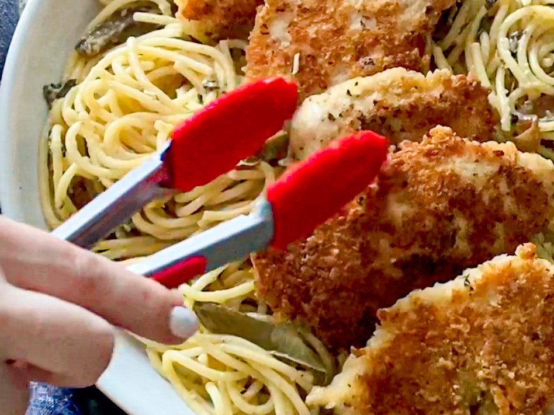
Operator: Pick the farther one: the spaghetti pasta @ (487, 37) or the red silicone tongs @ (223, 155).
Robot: The spaghetti pasta.
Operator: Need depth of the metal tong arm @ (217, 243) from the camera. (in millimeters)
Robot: Approximately 511 mm.
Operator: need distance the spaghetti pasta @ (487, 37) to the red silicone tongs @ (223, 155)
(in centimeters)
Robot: Approximately 16.6 cm.
